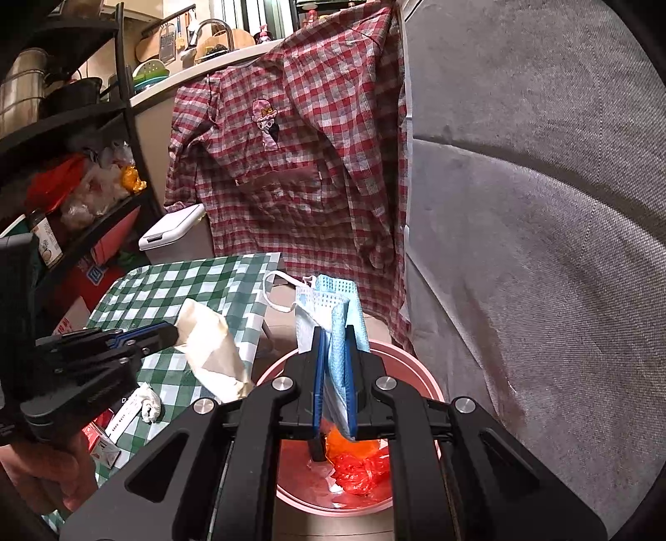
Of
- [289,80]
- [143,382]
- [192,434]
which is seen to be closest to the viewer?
[192,434]

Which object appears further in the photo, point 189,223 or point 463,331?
point 189,223

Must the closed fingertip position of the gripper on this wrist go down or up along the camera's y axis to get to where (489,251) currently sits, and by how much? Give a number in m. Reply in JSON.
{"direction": "up", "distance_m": 0.054}

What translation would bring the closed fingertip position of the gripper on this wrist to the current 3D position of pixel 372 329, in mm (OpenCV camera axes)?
(114, 127, 597)

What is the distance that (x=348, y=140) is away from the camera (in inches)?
16.24

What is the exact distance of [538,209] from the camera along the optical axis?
0.381ft

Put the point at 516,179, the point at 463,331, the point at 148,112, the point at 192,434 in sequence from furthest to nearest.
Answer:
1. the point at 148,112
2. the point at 463,331
3. the point at 516,179
4. the point at 192,434

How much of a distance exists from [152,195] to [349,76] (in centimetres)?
82.1

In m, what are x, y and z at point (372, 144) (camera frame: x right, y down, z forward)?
(0.066, -0.213, 0.383)

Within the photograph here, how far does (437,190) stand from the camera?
0.282 metres

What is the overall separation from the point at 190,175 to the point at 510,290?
895 millimetres

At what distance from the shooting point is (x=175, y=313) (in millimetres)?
397

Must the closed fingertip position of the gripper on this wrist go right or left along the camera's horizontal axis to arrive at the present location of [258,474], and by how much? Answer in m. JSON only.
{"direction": "left", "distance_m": 0.017}

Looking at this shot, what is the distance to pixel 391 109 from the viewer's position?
1.239 feet

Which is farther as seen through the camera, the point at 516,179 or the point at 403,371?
the point at 403,371

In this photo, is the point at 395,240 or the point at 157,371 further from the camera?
the point at 395,240

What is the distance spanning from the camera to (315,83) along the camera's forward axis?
404 mm

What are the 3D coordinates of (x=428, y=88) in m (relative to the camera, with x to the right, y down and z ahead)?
(0.116, -0.225, 0.235)

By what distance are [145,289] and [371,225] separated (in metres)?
0.520

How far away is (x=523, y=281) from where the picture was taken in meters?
0.141

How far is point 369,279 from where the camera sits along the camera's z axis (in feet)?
2.268

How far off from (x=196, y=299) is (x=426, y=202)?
1.370ft

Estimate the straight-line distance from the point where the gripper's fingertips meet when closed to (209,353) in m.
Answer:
0.101

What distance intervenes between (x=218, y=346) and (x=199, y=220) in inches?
28.15

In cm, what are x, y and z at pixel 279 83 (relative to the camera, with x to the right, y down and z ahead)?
(-13.0, -46.4, 49.0)

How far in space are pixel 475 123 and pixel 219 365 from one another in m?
0.283

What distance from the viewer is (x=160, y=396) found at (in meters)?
0.261
